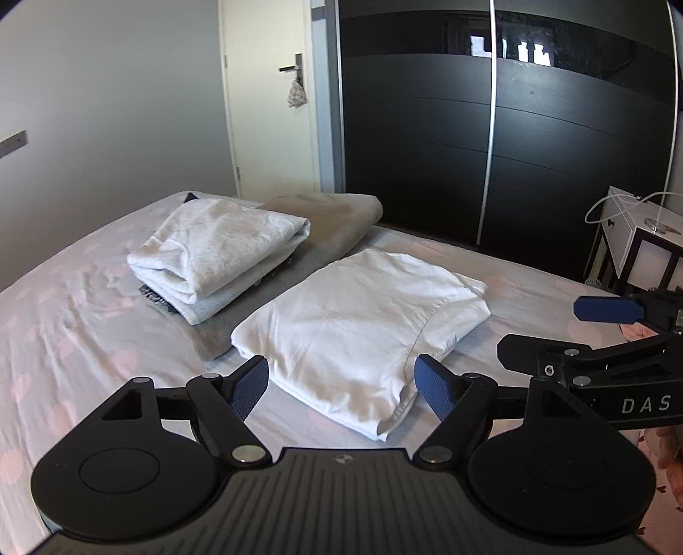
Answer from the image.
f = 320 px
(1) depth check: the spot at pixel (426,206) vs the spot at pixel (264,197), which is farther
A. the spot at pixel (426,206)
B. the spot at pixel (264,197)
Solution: B. the spot at pixel (264,197)
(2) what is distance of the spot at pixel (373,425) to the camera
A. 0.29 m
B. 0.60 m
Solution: A. 0.29 m
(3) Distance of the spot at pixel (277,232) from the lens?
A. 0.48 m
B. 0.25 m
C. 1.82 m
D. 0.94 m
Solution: A. 0.48 m
